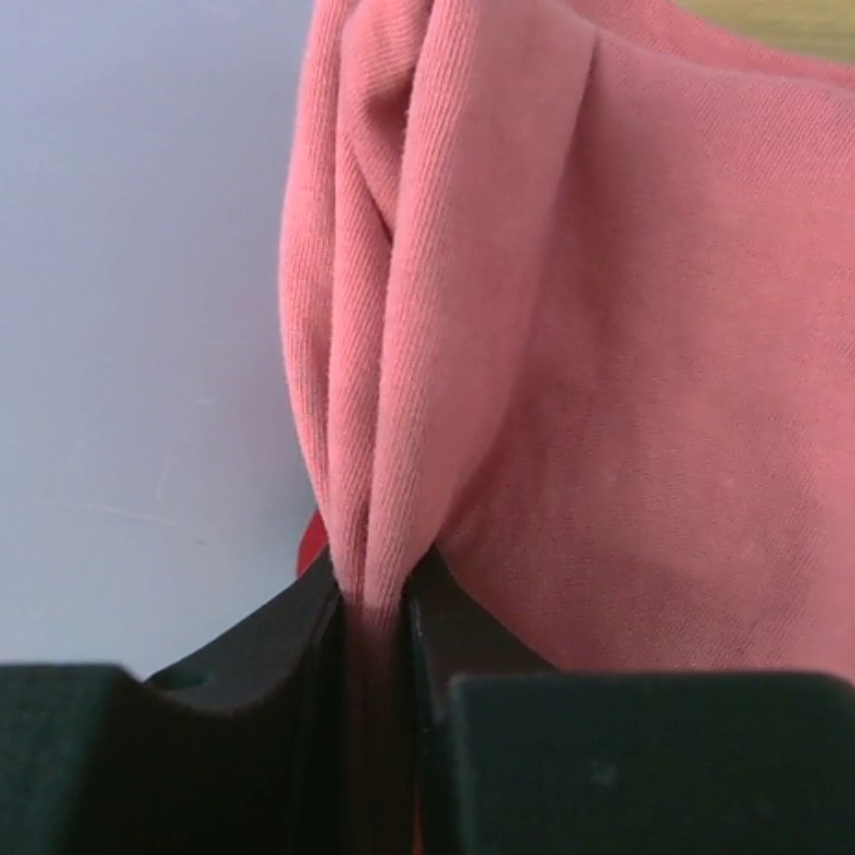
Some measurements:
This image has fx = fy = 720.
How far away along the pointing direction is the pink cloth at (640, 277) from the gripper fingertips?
Approximately 2in.
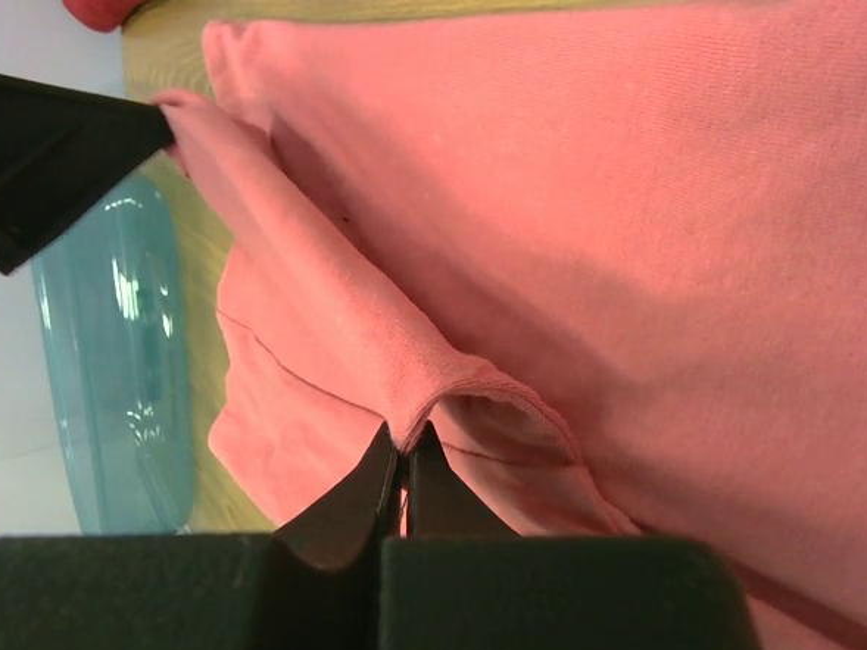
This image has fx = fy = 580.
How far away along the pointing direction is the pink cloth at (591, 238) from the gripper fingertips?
Approximately 1in.
